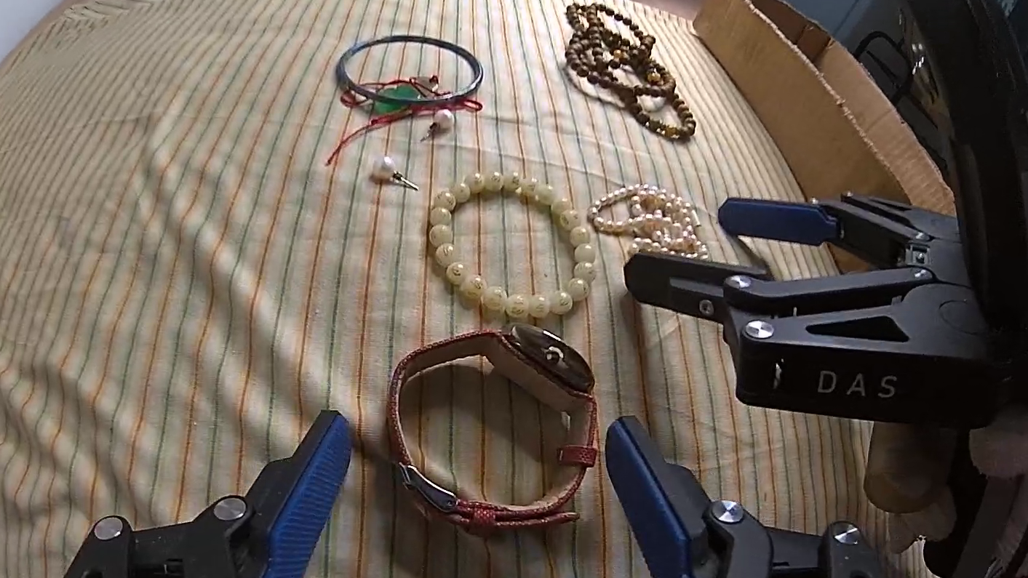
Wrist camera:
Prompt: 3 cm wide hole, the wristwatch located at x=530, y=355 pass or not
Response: no

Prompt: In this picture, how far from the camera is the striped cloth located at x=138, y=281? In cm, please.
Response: Estimated at 12.6 cm.

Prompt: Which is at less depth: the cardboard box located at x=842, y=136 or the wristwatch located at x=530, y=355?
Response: The wristwatch is nearer.

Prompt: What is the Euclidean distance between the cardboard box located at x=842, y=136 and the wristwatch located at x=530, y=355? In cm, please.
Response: It's about 21.9 cm.

